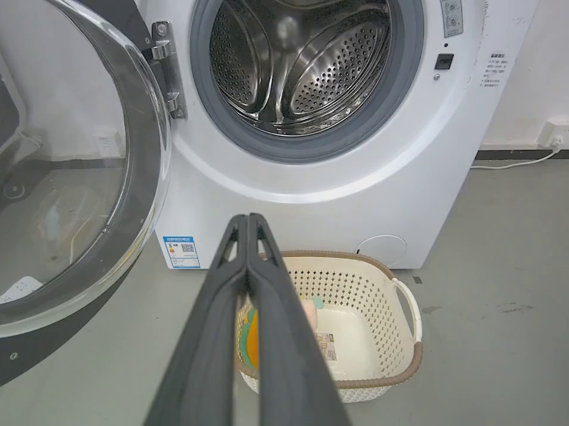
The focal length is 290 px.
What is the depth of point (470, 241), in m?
0.77
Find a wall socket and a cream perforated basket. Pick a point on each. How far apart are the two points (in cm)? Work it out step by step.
Wall socket: pixel (559, 126), depth ≈ 95.1 cm
Cream perforated basket: pixel (345, 278), depth ≈ 59.1 cm
Difference across the image ≈ 98.2 cm
Depth difference = 95.1 − 59.1 = 36.0 cm
Straight-line distance = √(difference across the image² + depth difference²) = √(98.2² + 36.0²) = 104.6 cm
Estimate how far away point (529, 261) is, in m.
0.71
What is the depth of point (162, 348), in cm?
59.4
